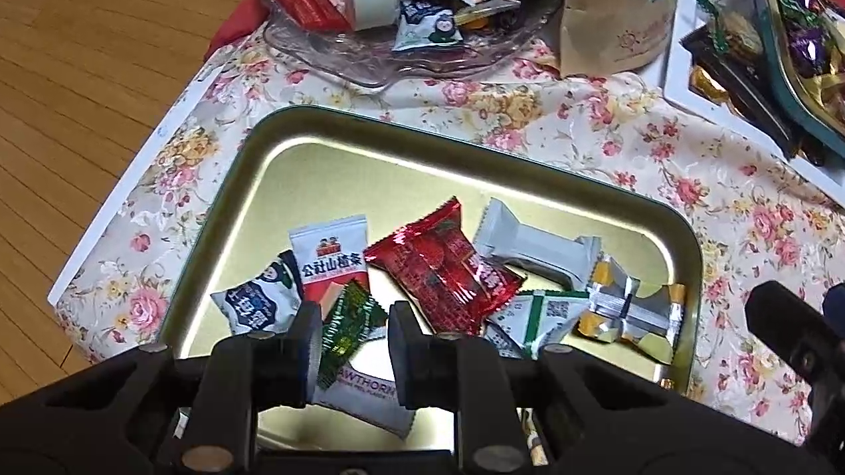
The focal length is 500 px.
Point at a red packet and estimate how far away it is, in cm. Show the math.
Pixel: (444, 268)
Edges: (406, 225), (491, 313)
Size in the image = √((491 − 406)² + (313 − 225)²) = 122 px
True size ≈ 6.9 cm
Distance = focal length × true size / size in the image = 500 × 6.9 / 122 = 28.3 cm
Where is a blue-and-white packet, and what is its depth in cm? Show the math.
Pixel: (257, 299)
Edges: (229, 324), (301, 280)
Size in the image = √((301 − 229)² + (324 − 280)²) = 84 px
True size ≈ 4.8 cm
Distance = focal length × true size / size in the image = 500 × 4.8 / 84 = 28.6 cm
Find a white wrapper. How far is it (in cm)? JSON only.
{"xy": [530, 248], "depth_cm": 27.0}
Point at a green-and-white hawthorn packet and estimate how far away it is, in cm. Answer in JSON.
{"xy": [371, 400], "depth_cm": 25.0}
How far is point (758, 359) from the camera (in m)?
0.242
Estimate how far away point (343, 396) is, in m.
0.252
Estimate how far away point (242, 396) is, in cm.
7.7
